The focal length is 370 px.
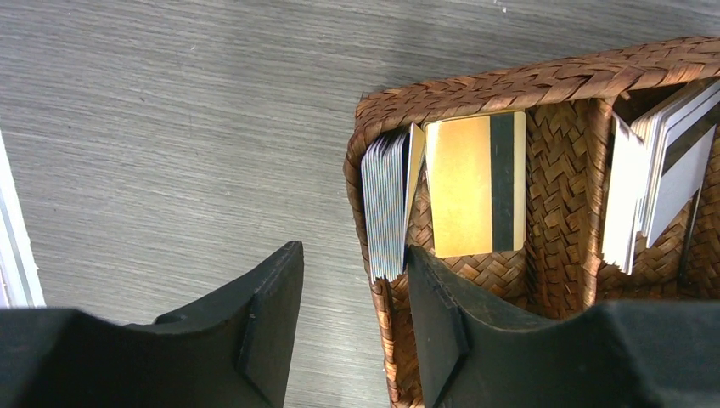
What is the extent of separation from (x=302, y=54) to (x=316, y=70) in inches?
0.43

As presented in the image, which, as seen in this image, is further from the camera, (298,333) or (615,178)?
(298,333)

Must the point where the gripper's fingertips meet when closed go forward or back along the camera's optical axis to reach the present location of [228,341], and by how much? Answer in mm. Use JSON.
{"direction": "back", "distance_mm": 84}

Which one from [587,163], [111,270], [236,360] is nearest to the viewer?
[236,360]

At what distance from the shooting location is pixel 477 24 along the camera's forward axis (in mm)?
186

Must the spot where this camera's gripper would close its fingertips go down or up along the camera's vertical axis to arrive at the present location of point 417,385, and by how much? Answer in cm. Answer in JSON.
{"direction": "down", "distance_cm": 8.7}

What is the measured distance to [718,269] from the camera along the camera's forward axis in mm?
208

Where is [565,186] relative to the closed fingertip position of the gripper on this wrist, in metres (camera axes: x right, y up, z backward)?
(0.097, 0.027, -0.018)

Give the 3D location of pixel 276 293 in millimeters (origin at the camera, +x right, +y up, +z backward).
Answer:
(-23, -24, -100)

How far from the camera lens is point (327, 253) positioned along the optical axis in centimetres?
24.8

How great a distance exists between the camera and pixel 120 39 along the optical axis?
0.20m

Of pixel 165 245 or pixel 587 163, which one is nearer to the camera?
pixel 587 163

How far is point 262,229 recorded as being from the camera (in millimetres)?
243

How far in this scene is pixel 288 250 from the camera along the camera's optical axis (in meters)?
0.13

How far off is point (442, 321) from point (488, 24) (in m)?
0.16

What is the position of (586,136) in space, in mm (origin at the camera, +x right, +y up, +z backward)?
(87, 26, -140)

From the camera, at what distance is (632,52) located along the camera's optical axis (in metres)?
0.16

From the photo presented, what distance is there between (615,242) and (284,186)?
0.566 feet

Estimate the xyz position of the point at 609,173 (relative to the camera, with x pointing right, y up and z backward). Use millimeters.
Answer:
(91, 11, -132)

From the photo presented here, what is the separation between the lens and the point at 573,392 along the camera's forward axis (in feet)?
0.13

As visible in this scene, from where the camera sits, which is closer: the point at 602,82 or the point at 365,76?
the point at 602,82

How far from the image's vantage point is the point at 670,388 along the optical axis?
3.0cm

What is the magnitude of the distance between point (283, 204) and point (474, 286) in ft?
0.52

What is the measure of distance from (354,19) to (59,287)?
28.8 cm

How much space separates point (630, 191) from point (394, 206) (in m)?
0.09

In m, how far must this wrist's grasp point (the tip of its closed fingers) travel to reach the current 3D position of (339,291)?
0.12

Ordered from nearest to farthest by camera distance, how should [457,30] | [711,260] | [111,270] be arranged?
[457,30]
[711,260]
[111,270]
